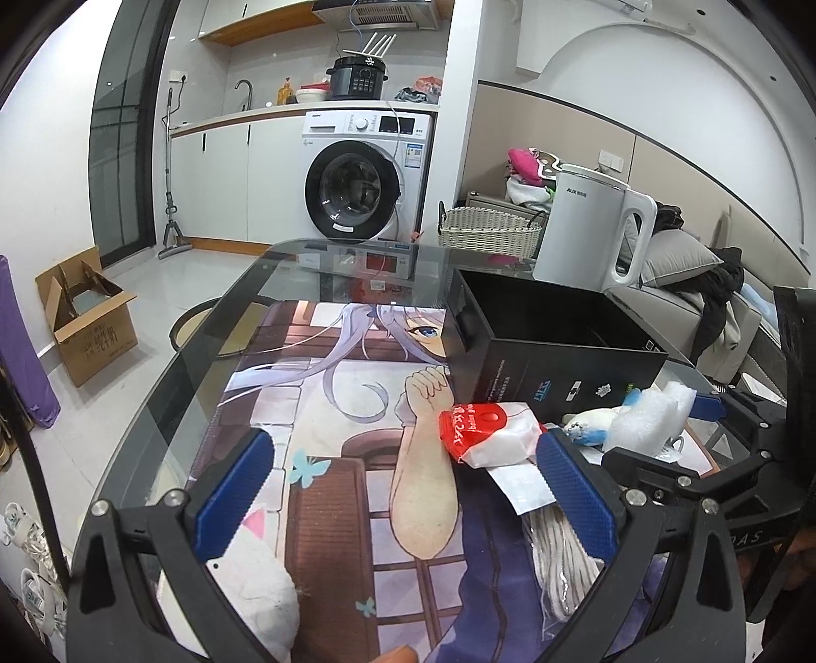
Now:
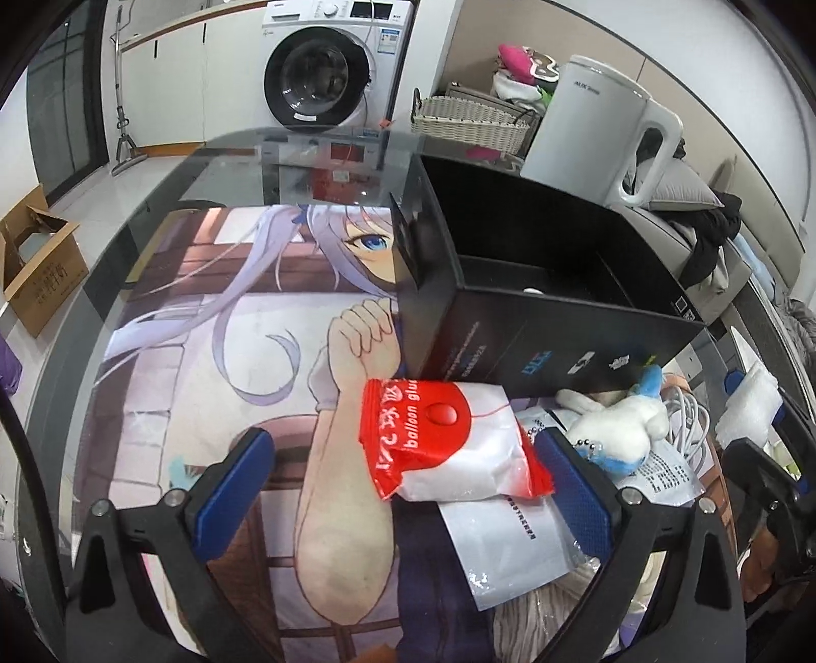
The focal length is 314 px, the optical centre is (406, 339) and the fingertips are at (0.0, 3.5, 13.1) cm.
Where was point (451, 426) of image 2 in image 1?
[495, 421]
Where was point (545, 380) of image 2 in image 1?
[551, 406]
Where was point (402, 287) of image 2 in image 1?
[451, 359]
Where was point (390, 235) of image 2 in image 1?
[439, 326]
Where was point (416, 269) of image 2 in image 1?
[464, 340]
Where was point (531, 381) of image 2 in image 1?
[543, 406]
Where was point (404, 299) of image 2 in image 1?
[453, 366]
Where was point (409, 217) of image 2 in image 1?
[456, 311]
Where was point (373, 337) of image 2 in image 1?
[435, 388]
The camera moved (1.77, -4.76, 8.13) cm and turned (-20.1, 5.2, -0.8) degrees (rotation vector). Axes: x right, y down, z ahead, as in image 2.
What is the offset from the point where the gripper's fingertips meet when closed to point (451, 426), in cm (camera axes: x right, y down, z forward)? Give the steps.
Same point in image 1: (495, 421)
Lens distortion: small
With the camera's turn undone = (495, 421) rotated by (20.1, -5.2, 0.8) degrees = (462, 309)
Shift in y = 309 - 426 = -117 px
Pixels from centre = 309 - 339 = -30 px
Depth = (focal length * move down - pixels from centre * move ahead) / shift = (314 * (-4.76) - (-30) * 8.13) / (-117) = (-1494.64 - (-243.9)) / (-117) = -1250.74 / (-117) = 10.7 cm
Right of the camera: about 1.6 cm
Down from the camera: about 3.1 cm
Offset = (right, down, depth) - fingertips = (1.6, 3.1, 10.7) - (0.0, 3.5, 13.1) = (1.6, -0.4, -2.4) cm
Between the fingers? maybe
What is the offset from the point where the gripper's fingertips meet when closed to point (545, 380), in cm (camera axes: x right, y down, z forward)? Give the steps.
Same point in image 1: (551, 406)
Lens distortion: small
With the camera's turn undone = (551, 406) rotated by (20.1, -5.2, 0.8) degrees = (516, 296)
Shift in y = 296 - 380 = -84 px
Pixels from centre = 296 - 339 = -43 px
Depth = (focal length * move down - pixels from centre * move ahead) / shift = (314 * (-4.76) - (-43) * 8.13) / (-84) = (-1494.64 - (-349.59)) / (-84) = -1145.05 / (-84) = 13.6 cm
Right of the camera: about 6.5 cm
Down from the camera: about 1.9 cm
Offset = (right, down, depth) - fingertips = (6.5, 1.9, 13.6) - (0.0, 3.5, 13.1) = (6.5, -1.6, 0.5) cm
Between the fingers? no
